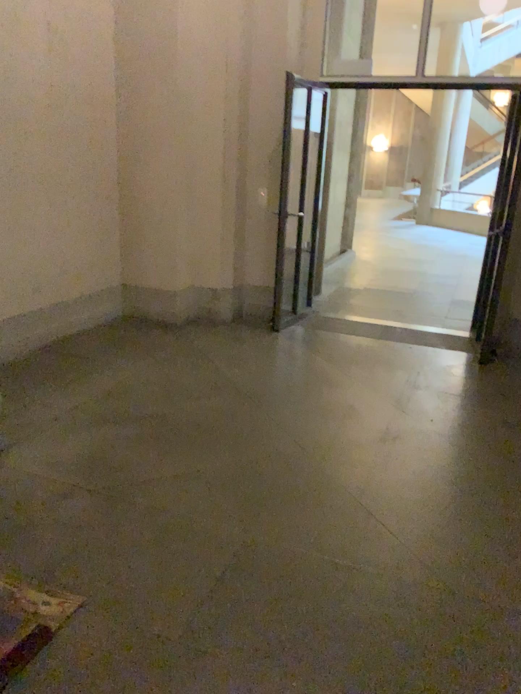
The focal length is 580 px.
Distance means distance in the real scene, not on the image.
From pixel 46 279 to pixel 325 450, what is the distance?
251 centimetres

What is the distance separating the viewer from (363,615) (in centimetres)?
199

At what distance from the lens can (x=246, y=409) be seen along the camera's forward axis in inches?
139

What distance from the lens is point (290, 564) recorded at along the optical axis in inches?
87.6

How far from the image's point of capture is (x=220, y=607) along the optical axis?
1988 millimetres

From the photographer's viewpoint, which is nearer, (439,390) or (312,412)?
(312,412)

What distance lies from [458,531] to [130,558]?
4.48 feet

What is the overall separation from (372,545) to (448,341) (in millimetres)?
3005

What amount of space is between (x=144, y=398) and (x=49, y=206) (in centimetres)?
169

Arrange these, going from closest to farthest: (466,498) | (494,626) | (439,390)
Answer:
1. (494,626)
2. (466,498)
3. (439,390)

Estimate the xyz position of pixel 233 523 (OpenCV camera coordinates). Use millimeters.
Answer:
(-120, 755, 2449)

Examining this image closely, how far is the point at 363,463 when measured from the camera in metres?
2.98

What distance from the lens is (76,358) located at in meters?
4.24

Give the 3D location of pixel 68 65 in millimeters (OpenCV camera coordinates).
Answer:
(-1441, -2084, 4305)

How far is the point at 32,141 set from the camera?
3967 mm

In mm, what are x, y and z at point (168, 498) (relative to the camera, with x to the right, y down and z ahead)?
(-418, 690, 2592)

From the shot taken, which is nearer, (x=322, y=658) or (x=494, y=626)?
(x=322, y=658)

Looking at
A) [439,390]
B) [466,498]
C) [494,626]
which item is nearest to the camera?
[494,626]

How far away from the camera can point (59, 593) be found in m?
2.00

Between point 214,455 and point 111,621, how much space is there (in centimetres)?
116

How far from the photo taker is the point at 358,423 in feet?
11.3

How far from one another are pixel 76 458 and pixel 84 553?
747mm
